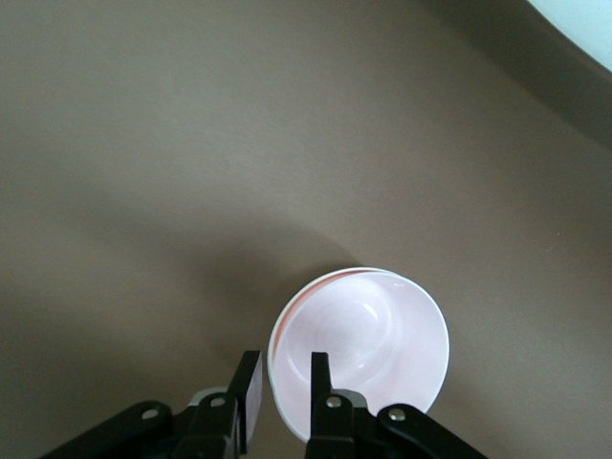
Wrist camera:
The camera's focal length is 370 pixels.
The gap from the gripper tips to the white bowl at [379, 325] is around 11 cm.
